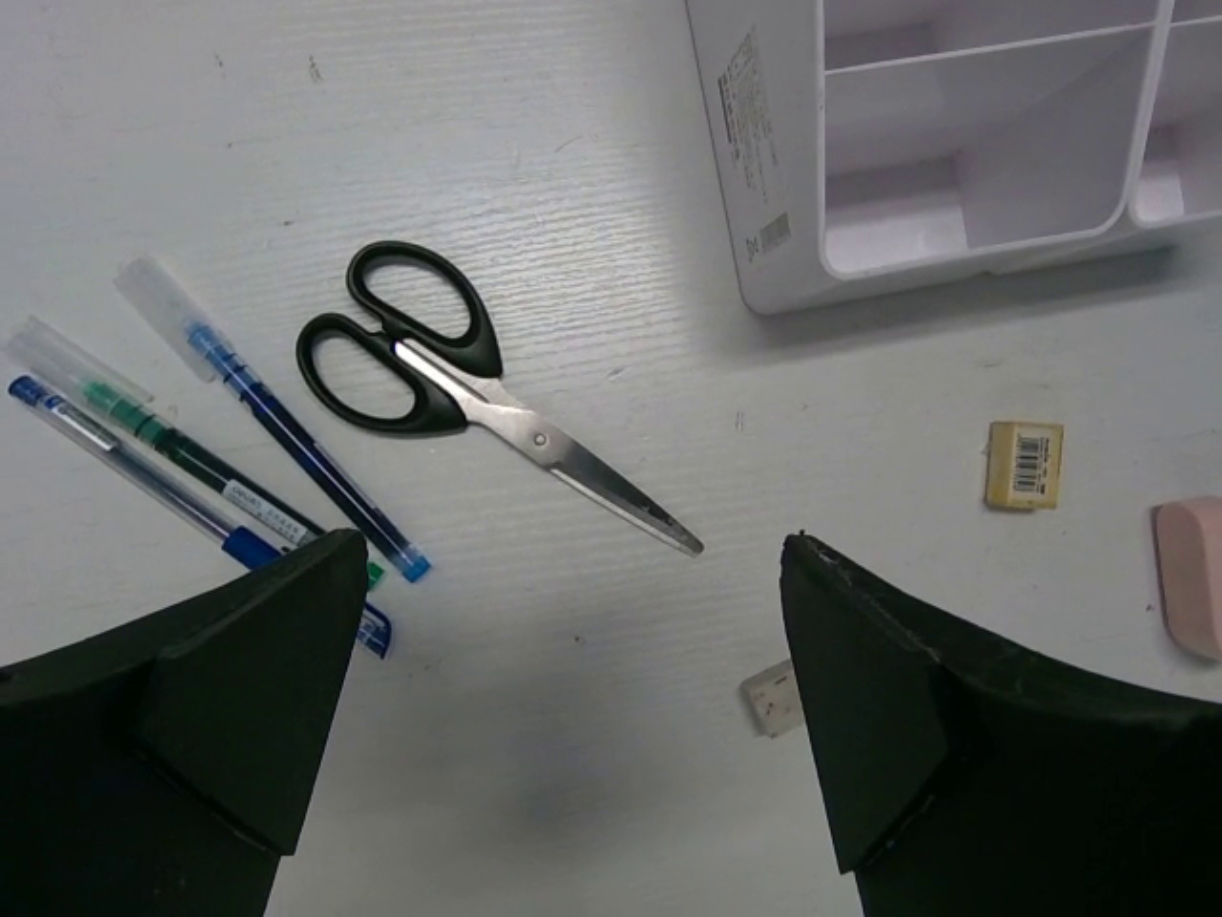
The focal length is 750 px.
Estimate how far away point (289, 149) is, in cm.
25.5
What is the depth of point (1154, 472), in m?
0.299
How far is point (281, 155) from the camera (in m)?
0.254
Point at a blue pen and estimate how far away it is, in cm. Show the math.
Location: (142, 281)
Endpoints: (128, 264), (413, 581)
Apparent size = √((413 - 128)² + (581 - 264)²) = 426 px
True size ≈ 14.3 cm
Depth = focal length × true size / apparent size = 750 × 14.3 / 426 = 25.2 cm
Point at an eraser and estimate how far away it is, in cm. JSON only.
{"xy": [1190, 524], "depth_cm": 28.3}
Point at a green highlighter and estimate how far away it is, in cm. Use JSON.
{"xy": [52, 358], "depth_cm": 24.7}
